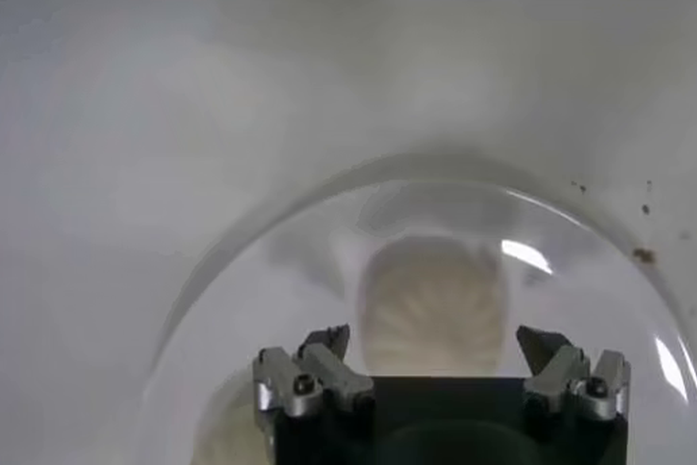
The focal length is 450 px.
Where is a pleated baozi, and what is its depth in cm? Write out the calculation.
Position in the image: (432, 306)
Edges: (359, 306), (507, 306)
Apparent span = 507 - 359 = 148 px
Physical span: about 8.7 cm
Distance = focal length * physical span / apparent span = 450 * 8.7 / 148 = 26.5 cm
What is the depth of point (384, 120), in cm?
27.4
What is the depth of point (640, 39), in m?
0.297
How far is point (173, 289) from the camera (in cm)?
25.2
